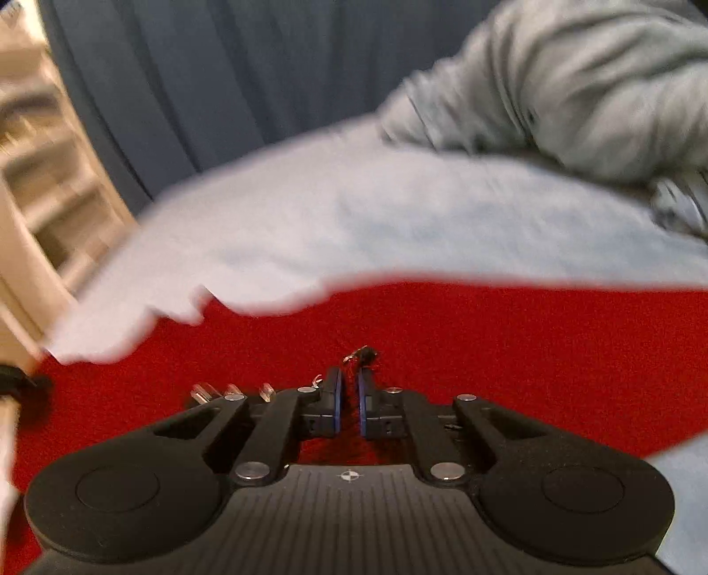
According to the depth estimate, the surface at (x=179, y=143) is 95.6 centimeters from the camera.
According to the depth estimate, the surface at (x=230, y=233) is 52.8 centimeters from the camera.
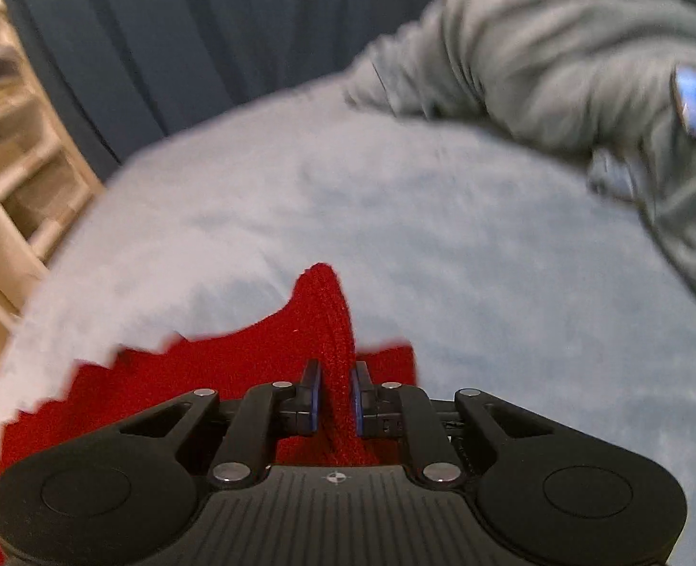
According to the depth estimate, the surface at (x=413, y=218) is 39.4 centimeters from the camera.
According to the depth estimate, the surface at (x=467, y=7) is 35.9 centimeters from the camera.
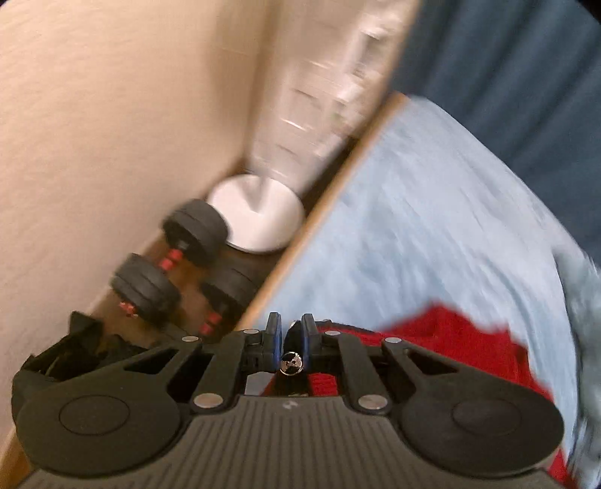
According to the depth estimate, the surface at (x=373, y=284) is 44.6 centimeters from the camera.
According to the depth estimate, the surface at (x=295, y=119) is 84.2 centimeters from the camera.
